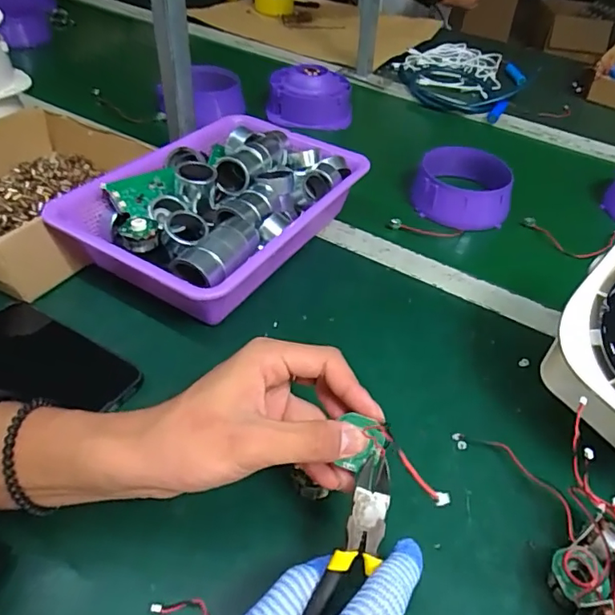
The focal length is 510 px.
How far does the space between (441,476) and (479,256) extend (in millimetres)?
304

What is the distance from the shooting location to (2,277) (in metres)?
0.448

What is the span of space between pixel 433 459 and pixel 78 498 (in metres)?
0.233

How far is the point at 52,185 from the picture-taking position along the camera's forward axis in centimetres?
55.9

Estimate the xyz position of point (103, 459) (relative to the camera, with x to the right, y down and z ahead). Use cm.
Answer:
(-10.4, 7.7, 28.7)

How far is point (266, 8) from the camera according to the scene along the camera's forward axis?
1.002 meters

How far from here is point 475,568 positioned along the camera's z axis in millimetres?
329

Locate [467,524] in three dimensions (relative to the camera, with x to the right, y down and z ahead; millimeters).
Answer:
(110, 145, 347)

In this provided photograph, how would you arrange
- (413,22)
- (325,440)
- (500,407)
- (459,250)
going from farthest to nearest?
(413,22) > (459,250) > (500,407) > (325,440)

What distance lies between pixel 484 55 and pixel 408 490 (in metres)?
0.871

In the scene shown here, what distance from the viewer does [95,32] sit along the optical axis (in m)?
1.175

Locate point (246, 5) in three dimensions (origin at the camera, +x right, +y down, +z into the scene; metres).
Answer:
(-0.127, -0.642, 1.033)

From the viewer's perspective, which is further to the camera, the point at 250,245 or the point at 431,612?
the point at 250,245

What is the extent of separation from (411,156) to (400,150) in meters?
0.025

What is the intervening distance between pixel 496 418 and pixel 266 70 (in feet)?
2.554

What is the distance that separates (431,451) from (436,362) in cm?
9.0

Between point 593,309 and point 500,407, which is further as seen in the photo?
point 500,407

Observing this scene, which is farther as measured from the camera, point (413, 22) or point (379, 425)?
point (413, 22)

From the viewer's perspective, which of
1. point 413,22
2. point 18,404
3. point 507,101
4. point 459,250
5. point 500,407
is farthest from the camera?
point 413,22

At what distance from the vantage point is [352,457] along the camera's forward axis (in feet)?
0.977

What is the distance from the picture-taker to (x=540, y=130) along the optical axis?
754mm

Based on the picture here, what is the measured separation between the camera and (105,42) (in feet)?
3.885

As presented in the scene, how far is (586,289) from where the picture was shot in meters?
0.334
